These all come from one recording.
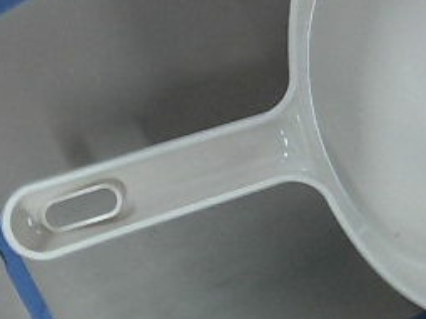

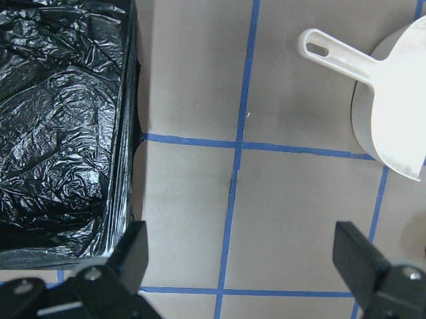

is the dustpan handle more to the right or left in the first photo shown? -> left
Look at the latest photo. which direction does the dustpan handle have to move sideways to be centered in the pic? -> left
